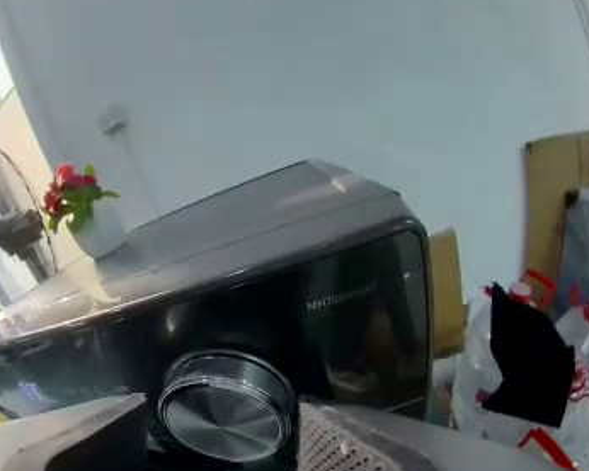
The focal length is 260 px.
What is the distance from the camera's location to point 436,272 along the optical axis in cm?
90.4

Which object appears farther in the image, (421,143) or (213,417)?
(421,143)

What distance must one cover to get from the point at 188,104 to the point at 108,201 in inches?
21.97

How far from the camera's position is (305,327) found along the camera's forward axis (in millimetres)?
105

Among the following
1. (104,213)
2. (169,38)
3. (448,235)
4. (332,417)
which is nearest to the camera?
(332,417)

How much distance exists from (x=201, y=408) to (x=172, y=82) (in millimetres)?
918

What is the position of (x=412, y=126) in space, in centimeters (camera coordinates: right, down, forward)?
(37.7, -33.7, 80.3)

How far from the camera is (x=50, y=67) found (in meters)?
0.628

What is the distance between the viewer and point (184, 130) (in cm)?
77.2

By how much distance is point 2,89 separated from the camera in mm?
848

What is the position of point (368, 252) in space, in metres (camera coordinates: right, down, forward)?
(0.028, 0.006, 0.101)

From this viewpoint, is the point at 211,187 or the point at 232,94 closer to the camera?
the point at 232,94

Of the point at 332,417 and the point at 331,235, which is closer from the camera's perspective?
the point at 332,417

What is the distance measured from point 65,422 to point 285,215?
0.145 metres

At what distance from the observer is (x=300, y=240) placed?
11.0 cm

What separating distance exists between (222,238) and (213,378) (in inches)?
3.46

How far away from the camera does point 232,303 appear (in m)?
0.100

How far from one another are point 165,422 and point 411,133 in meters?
0.928

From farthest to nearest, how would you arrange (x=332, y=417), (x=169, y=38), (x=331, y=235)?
(x=169, y=38) > (x=331, y=235) > (x=332, y=417)

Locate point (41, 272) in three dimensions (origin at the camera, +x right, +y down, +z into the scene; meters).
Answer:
(-1.019, 0.123, 0.712)

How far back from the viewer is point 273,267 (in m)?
0.099

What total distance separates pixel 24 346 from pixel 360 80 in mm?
930

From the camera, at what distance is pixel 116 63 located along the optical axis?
2.210 ft
